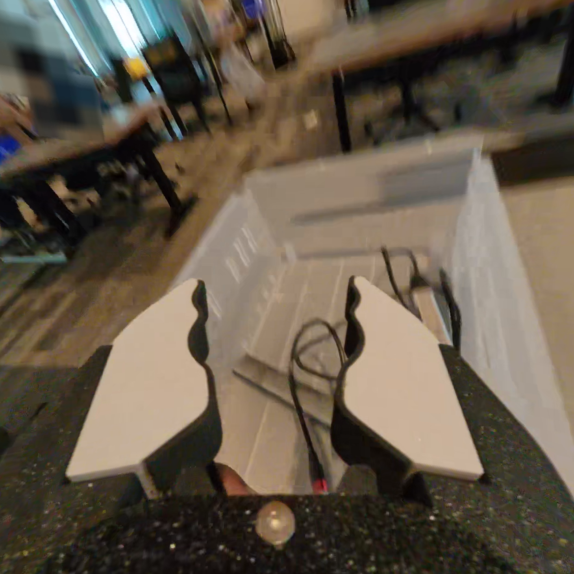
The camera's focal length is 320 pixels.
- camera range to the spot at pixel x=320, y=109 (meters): 3.41
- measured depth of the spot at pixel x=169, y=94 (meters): 3.74
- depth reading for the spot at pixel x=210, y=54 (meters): 3.52
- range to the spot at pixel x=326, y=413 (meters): 0.23
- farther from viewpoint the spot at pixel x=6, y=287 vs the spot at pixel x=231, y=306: spot at pixel x=6, y=287
